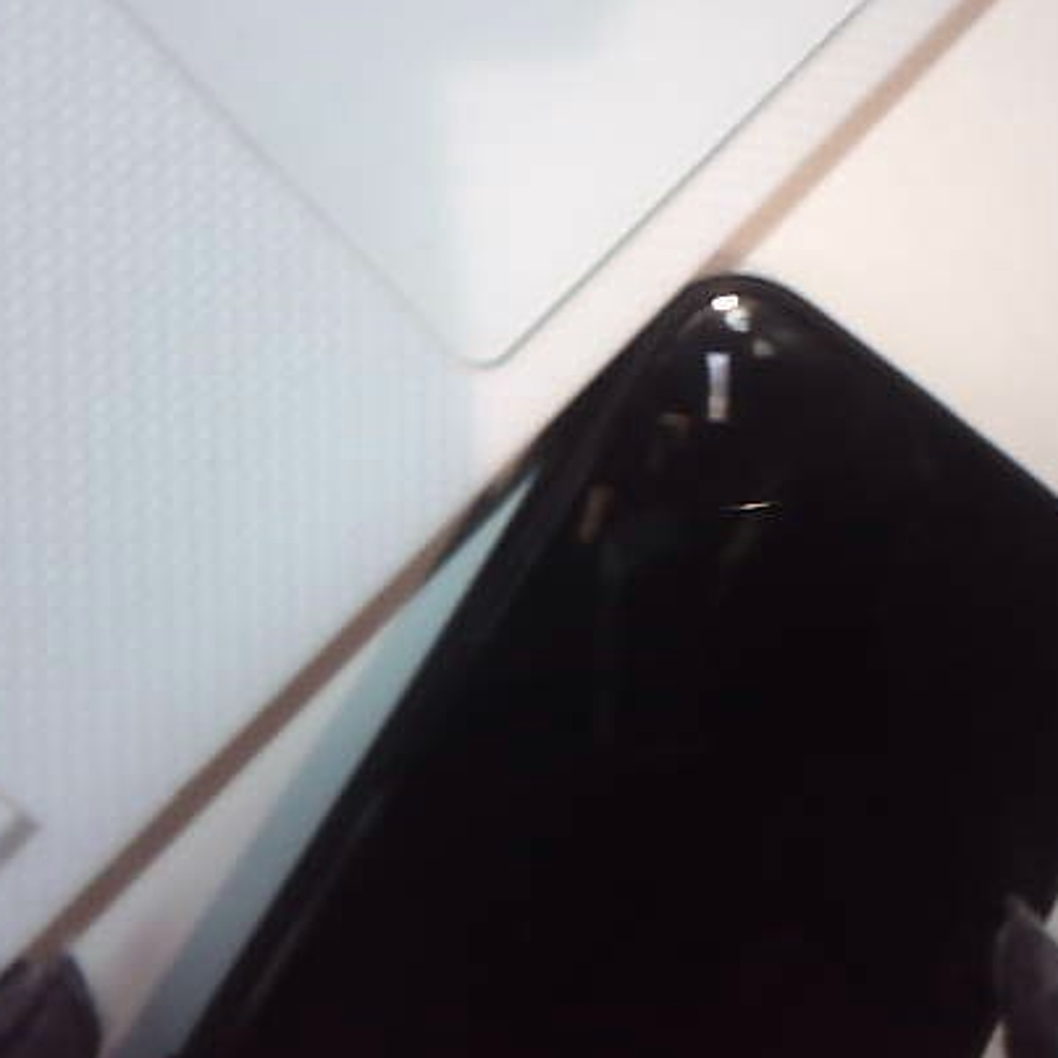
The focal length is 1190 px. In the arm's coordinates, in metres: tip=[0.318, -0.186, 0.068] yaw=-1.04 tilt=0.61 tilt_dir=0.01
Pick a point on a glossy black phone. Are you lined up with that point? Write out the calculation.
Glossy black phone: pixel (783, 686)
Going straight down, the gripper lands at: (473, 877)
Gap right in the picture ≈ 0.034 m
Gap up in the picture ≈ 0.018 m
Picture right, in the arm's axes = (cos(yaw), sin(yaw)) = (cos(-1.04), sin(-1.04)) = (0.506, -0.862)
Picture up, in the arm's axes = (-sin(yaw), cos(yaw)) = (0.862, 0.506)
Move = gap right × picture right + gap up × picture up = 0.034 × (0.506, -0.862) + 0.018 × (0.862, 0.506) = (0.033, -0.020) m
Target = tip + move = (0.318, -0.186) + (0.033, -0.020) = (0.351, -0.206) m
Distance to move = √(0.033² + (-0.020)²) = 0.039 m
Lined up (within 0.02 m)? 0.039 ≥ 0.02, so no
